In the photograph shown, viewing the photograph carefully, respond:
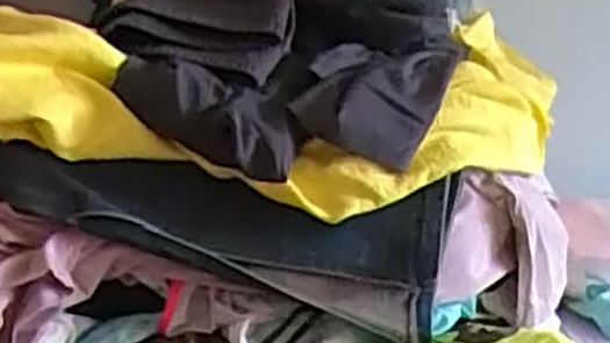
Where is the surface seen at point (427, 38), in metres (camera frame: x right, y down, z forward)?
(0.111, -0.120, 0.823)

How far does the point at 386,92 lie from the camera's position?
2.545 ft

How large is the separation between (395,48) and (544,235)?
219mm

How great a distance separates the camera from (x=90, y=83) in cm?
71.8

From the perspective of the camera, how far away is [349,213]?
2.325 feet

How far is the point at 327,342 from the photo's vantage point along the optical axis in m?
0.725

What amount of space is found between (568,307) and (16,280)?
0.567 meters

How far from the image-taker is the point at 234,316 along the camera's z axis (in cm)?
72.8

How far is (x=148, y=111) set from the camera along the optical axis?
760mm

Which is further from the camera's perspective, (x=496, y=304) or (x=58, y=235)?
(x=496, y=304)

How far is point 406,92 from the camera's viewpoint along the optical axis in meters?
0.797

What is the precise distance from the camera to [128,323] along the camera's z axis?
735 millimetres

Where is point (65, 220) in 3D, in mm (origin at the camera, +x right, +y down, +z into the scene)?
(-185, 38, 687)

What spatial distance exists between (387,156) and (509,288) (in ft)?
0.584

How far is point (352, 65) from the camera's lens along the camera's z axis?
2.554ft

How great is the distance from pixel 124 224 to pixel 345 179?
7.05 inches

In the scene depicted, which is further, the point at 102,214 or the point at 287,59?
the point at 287,59

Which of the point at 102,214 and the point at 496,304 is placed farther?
the point at 496,304

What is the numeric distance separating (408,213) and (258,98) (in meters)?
0.160

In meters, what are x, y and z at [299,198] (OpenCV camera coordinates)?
(-0.005, 0.021, 0.717)

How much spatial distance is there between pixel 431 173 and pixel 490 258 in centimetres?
11.0
